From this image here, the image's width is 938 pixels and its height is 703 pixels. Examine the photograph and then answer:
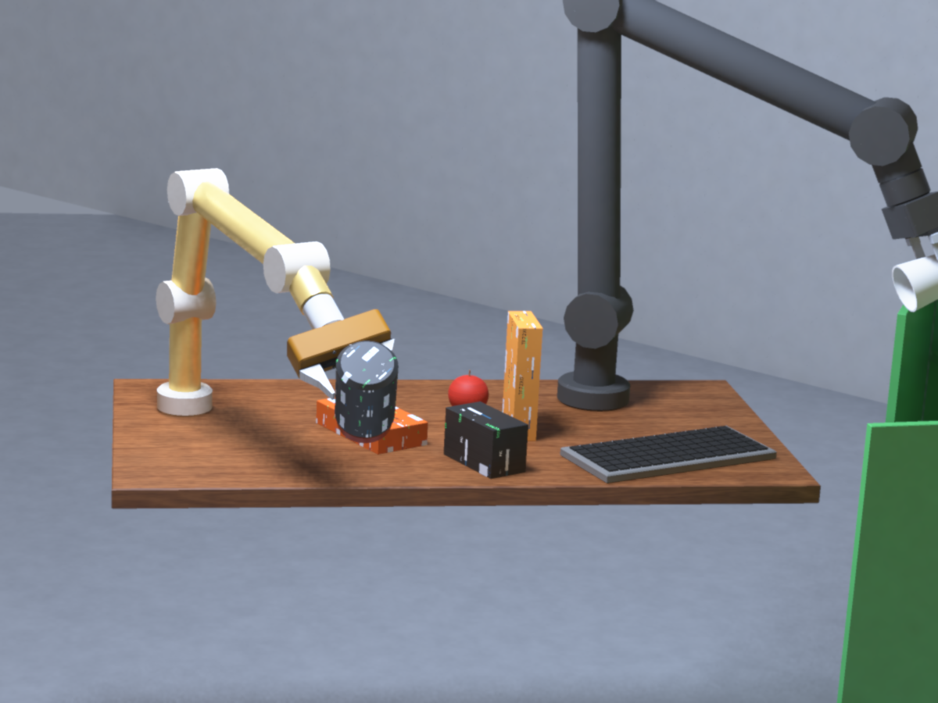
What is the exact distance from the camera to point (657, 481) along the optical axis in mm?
3065

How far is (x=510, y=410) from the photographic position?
10.552ft

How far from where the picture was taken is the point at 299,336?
2824mm

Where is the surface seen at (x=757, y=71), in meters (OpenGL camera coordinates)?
(0.431, 0.419, -3.172)

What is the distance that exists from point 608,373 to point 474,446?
397 millimetres

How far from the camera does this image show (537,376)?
318.1 cm

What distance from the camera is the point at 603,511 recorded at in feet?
16.275

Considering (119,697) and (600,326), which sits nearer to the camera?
(600,326)

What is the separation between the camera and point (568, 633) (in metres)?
4.278

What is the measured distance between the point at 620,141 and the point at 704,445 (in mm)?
496

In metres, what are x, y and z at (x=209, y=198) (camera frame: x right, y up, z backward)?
(-0.376, 0.223, -3.081)

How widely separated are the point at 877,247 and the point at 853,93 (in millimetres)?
2709

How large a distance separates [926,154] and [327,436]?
2.945 meters

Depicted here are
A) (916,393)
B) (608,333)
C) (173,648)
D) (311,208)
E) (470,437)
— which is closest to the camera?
(470,437)

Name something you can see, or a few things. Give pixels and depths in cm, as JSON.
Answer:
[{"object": "box", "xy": [523, 369], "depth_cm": 317.4}]

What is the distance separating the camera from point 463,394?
3292 millimetres

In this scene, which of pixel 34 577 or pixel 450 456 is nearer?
pixel 450 456

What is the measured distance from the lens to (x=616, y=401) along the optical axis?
3.370m
